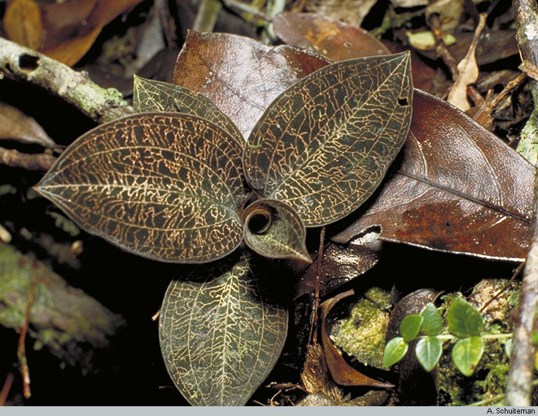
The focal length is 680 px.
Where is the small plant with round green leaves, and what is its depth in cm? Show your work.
Location: (432, 340)
Edge pixels: (385, 346), (510, 335)
Apparent span = √((510 - 385)² + (346 - 335)²) = 125 px
Actual span ≈ 2.9 cm
Depth = focal length · actual span / apparent span = 680 · 2.9 / 125 = 15.8 cm
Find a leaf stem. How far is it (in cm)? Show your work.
Location: (457, 337)
Edge pixels: (417, 337), (513, 335)
Apparent span = √((513 - 417)² + (337 - 335)²) = 96 px
Actual span ≈ 2.2 cm
Depth = focal length · actual span / apparent span = 680 · 2.2 / 96 = 15.6 cm
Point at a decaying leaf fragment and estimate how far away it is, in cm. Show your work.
Location: (453, 189)
Edge pixels: (393, 173), (531, 212)
Apparent span = √((531 - 393)² + (212 - 173)²) = 143 px
Actual span ≈ 3.8 cm
Depth = focal length · actual span / apparent span = 680 · 3.8 / 143 = 18.1 cm
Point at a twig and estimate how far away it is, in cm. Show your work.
Location: (24, 337)
Edge pixels: (25, 396), (33, 261)
Apparent span = √((33 - 25)² + (396 - 261)²) = 135 px
Actual span ≈ 4.0 cm
Depth = focal length · actual span / apparent span = 680 · 4.0 / 135 = 20.1 cm
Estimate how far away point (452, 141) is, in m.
0.182
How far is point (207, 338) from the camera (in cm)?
17.2
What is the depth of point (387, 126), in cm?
17.0
